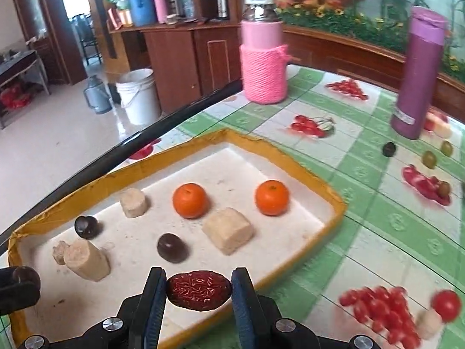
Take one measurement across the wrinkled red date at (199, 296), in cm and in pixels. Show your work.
Real size ≈ 1.9 cm
Endpoints: (199, 271), (199, 311)
Size in the image = 311 - 271 = 40 px
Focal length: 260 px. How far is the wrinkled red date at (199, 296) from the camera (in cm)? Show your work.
Distance from the camera = focal length × real size / size in the image = 260 × 1.9 / 40 = 12.3 cm
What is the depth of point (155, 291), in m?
0.10
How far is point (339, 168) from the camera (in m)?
0.29
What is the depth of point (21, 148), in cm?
212.2
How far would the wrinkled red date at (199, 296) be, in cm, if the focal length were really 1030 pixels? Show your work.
Distance from the camera = focal length × real size / size in the image = 1030 × 1.9 / 40 = 48.9 cm
